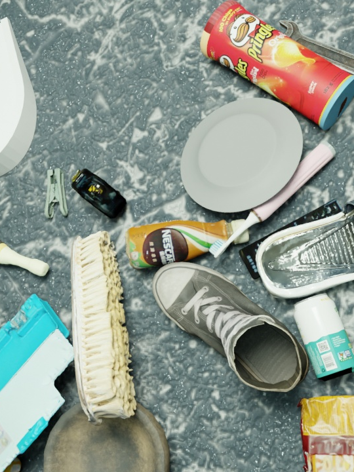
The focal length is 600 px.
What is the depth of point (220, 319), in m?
0.705
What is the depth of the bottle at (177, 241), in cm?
82.6
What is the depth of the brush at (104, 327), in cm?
77.8
